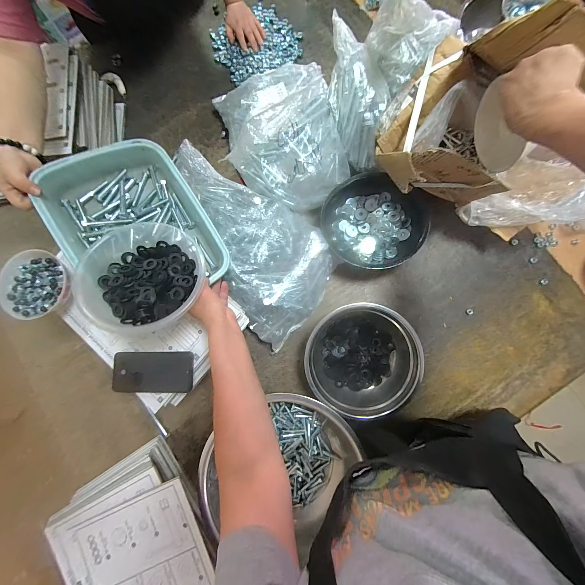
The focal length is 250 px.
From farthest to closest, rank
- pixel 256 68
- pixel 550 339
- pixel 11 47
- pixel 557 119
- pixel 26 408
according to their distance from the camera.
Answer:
1. pixel 256 68
2. pixel 550 339
3. pixel 26 408
4. pixel 11 47
5. pixel 557 119

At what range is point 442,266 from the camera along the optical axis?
2.010ft

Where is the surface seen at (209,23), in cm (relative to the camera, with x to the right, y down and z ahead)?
(-21.8, -70.5, 65.6)

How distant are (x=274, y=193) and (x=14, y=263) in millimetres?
494

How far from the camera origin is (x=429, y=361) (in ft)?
1.94

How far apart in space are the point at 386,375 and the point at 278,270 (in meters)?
0.35

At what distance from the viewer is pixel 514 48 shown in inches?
13.72

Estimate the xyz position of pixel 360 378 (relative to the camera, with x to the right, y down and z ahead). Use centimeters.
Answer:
(16.0, 20.1, 58.8)

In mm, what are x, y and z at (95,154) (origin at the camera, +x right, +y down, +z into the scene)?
(-340, -239, 433)

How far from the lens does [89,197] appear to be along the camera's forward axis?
449 millimetres

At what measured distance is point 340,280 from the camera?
0.63 meters

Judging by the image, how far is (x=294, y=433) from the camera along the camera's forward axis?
55.9cm

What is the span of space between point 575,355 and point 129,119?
1.20 m

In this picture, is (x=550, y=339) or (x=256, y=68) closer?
(x=550, y=339)

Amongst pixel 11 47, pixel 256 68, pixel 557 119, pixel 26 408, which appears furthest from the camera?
pixel 256 68

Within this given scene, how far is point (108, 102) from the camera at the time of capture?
1.937 ft

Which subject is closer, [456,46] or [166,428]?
[456,46]

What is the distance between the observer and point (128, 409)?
59.4cm

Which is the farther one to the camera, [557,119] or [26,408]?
[26,408]

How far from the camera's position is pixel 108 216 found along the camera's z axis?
457mm

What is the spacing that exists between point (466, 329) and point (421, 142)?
1.394 feet

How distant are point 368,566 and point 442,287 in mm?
557

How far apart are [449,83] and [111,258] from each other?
2.184 feet
